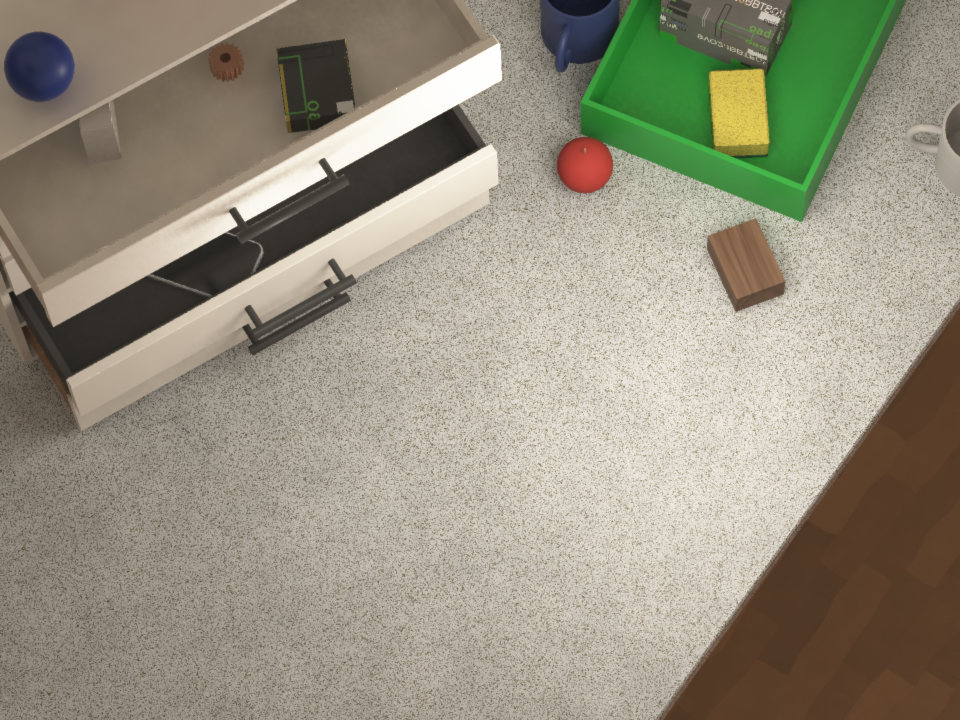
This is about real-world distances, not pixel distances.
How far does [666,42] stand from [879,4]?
0.239 meters

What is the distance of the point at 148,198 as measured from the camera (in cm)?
345.3

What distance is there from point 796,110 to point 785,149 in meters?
0.049

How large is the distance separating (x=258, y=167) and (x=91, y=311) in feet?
1.301

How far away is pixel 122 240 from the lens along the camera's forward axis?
3.354m

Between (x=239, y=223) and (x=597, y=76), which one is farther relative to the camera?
(x=597, y=76)

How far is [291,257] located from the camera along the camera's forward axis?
3.635 m

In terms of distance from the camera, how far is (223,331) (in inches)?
144.61

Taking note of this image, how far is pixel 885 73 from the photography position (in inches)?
153.29

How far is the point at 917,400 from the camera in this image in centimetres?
473.7

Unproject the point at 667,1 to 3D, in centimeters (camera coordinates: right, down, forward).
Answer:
(20.2, -38.6, 384.4)

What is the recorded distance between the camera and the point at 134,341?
360.4 cm

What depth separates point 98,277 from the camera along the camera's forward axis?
3368 mm

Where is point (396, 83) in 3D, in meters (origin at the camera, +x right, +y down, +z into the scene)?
(-0.082, -0.271, 3.494)

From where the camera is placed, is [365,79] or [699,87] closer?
[365,79]

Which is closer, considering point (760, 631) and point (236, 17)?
point (236, 17)

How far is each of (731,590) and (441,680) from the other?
1.025 ft

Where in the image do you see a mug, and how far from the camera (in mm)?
(944, 148), 3780 mm
